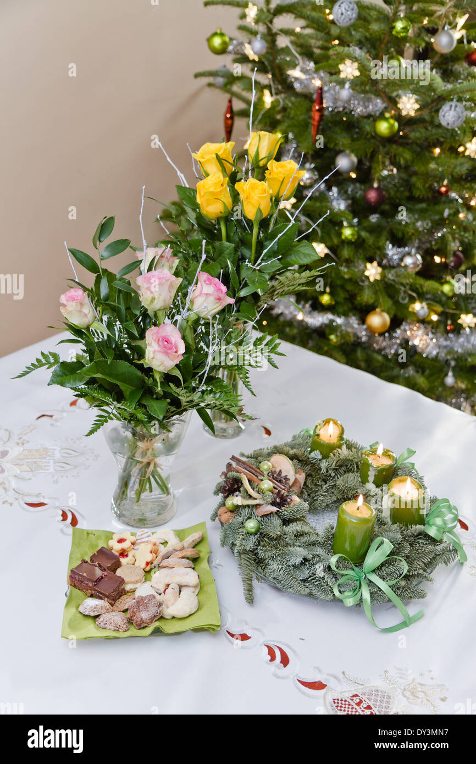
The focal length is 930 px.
1. 0.063 m: is the red ornament at (317, 112) wider than that? Reply YES or NO.
NO
2. Camera-wise, the fir wreath or the red ornament at (317, 112), which is closer? Reply in plain English.
That's the fir wreath.
3. Along whichever side is longest, how long is the green pillar candle at (354, 529) (meters)? Reply in plain English.
around 0.09 m
